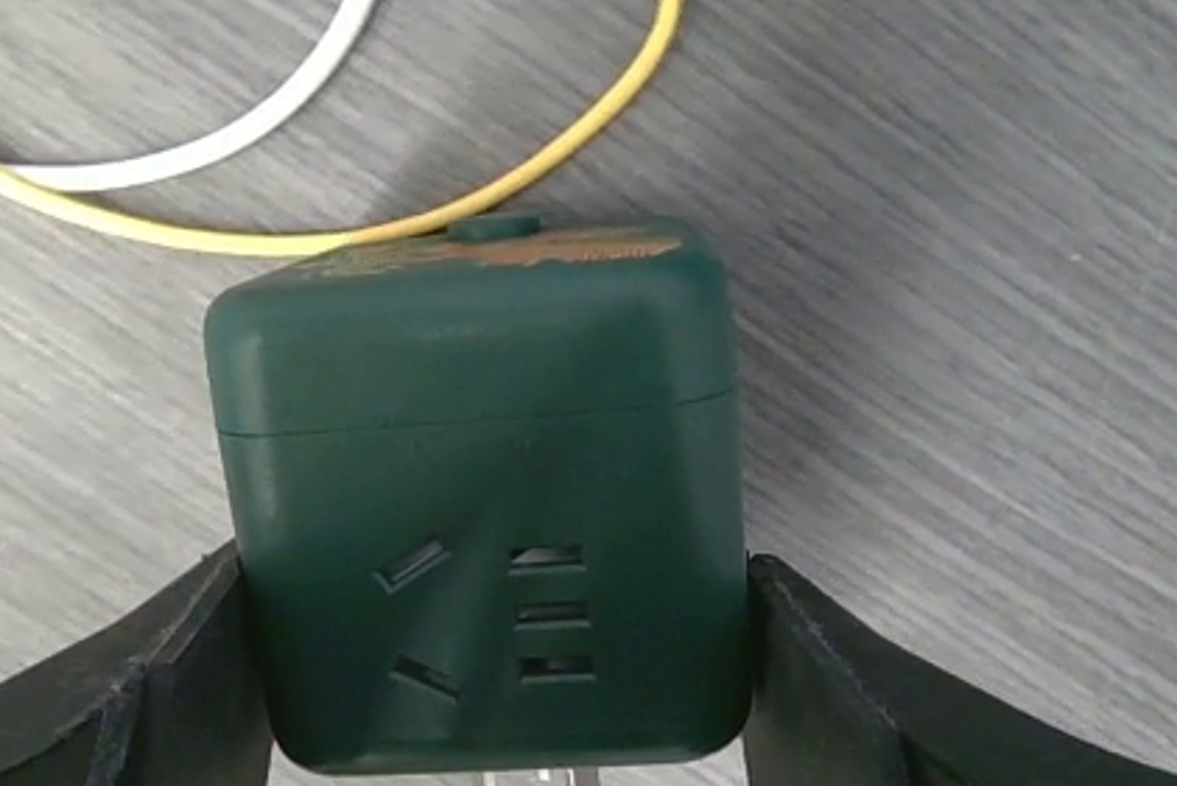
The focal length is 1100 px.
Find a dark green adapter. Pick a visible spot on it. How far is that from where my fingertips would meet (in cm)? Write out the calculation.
Where the fingertips would meet: at (514, 571), depth ≈ 14.9 cm
Dark green adapter: at (479, 423), depth ≈ 11.3 cm
Forward = object depth - fingertip depth = 11.3 - 14.9 = -3.6 cm
Right of the fingertips ≈ -0.3 cm
Down from the fingertips ≈ -1.9 cm
Total distance = √(forward² + right² + down²) = √((-3.6)² + (-0.3)² + (-1.9)²) = 4.1 cm
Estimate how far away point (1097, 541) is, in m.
0.167
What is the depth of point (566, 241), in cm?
13.4
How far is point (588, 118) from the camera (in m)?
0.156
